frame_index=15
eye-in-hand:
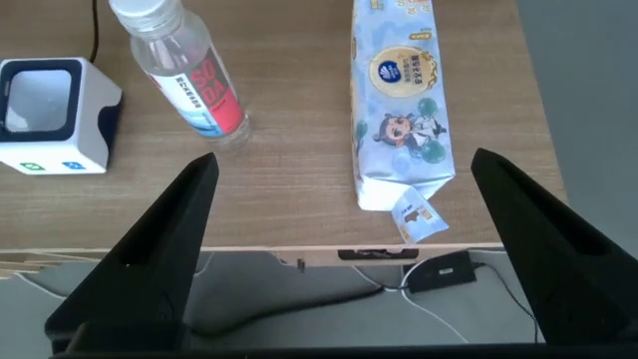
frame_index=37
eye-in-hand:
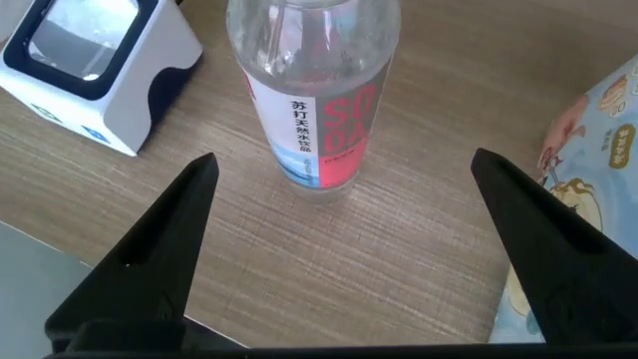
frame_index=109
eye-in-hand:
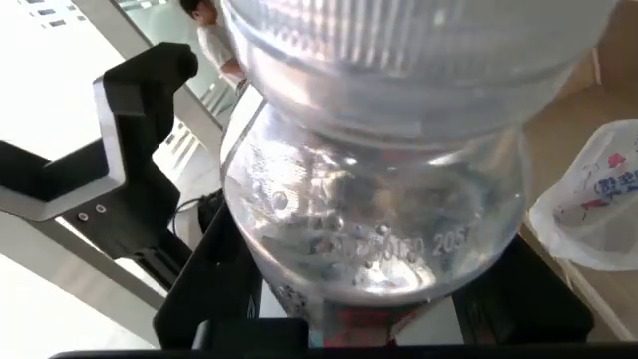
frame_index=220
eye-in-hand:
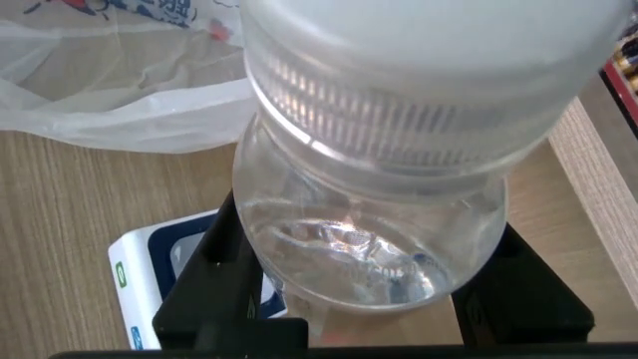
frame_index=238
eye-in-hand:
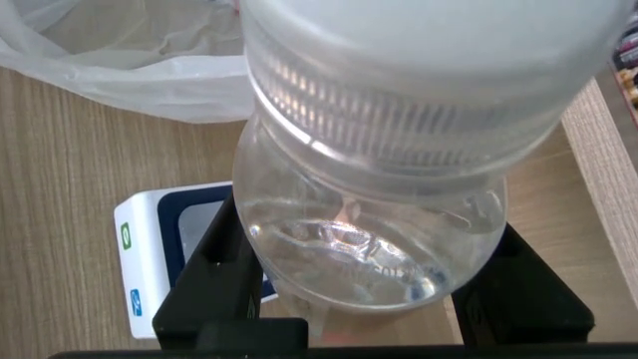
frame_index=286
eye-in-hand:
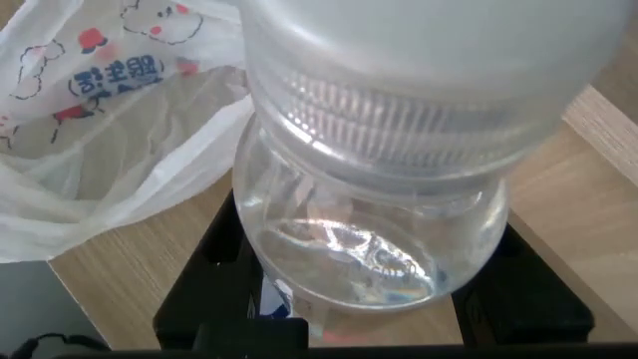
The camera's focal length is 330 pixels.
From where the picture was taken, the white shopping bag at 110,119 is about 385 mm away.
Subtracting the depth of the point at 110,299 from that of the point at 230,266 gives -237 mm.
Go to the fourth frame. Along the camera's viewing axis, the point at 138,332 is 221 mm out.
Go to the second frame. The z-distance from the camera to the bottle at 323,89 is 111 mm.
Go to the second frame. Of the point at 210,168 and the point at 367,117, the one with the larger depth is the point at 367,117.
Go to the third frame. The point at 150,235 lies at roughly 293 mm from the camera.
